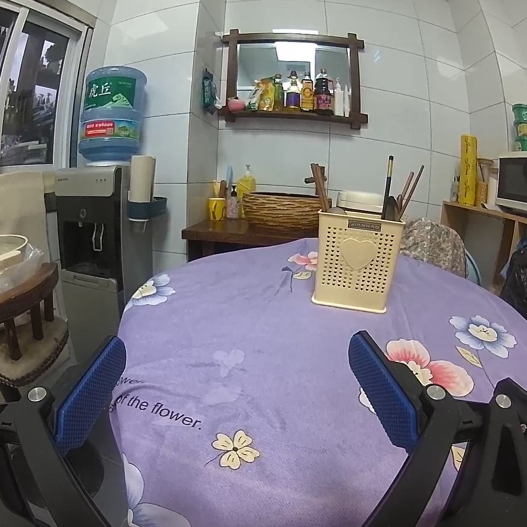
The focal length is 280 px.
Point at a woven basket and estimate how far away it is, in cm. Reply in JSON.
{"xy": [265, 208], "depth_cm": 104.3}
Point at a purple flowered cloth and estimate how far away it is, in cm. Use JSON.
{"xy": [245, 424], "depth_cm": 21.0}
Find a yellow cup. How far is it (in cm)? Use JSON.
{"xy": [217, 204], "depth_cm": 131.7}
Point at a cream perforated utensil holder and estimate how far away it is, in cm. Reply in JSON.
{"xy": [358, 251], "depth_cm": 40.7}
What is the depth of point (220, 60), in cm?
127.1
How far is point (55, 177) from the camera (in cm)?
88.4
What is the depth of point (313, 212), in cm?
102.6
